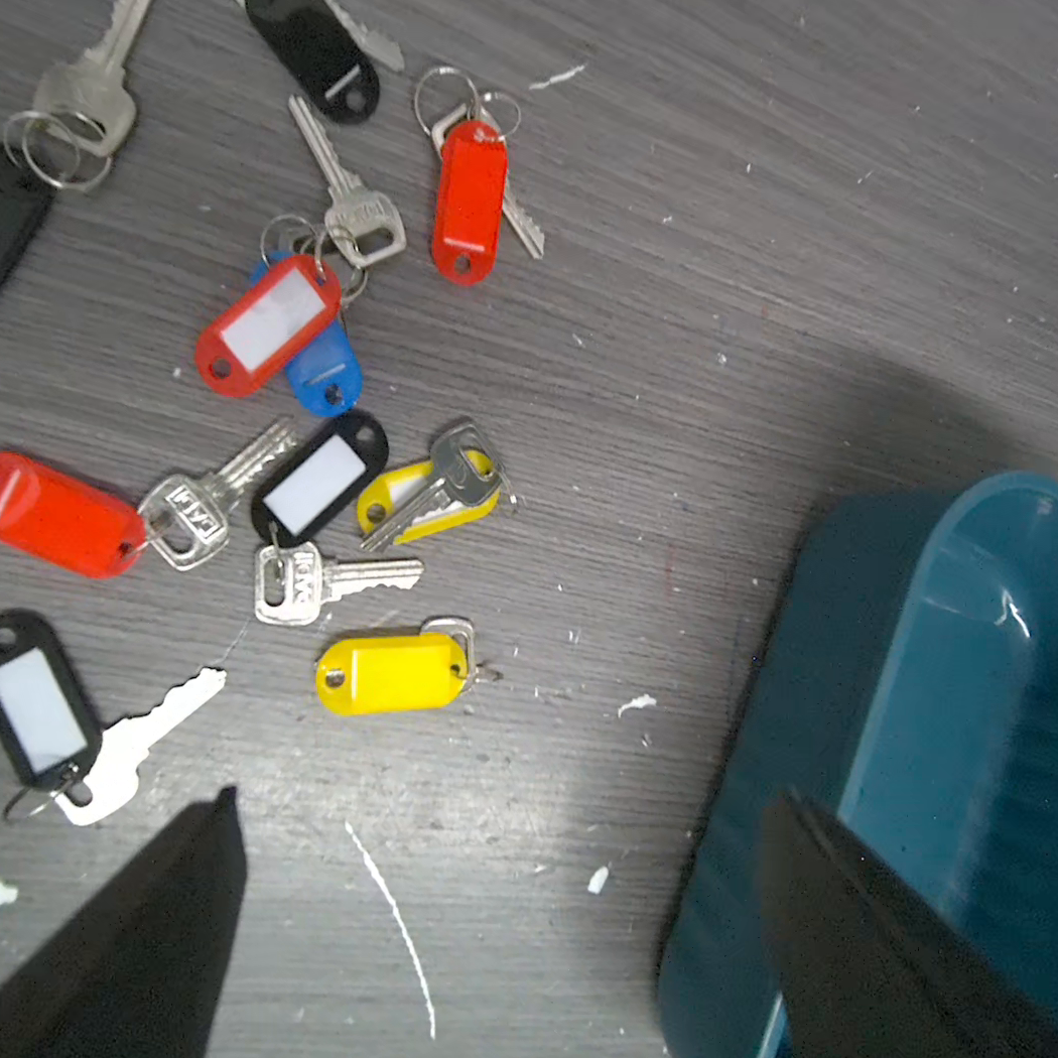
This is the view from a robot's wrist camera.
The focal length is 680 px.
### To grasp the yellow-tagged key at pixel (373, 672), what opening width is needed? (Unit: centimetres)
2.3 cm wide.

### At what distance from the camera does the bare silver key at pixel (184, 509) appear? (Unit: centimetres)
About 20.1 cm from the camera.

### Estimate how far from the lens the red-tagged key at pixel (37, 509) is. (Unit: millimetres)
Around 186 mm.

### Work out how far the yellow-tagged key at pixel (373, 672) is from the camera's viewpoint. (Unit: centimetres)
Close to 21.5 cm.

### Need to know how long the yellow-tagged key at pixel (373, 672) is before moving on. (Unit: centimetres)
My estimate is 5.2 cm.

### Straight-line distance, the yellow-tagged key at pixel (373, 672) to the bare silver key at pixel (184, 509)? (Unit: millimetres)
The distance is about 75 mm.

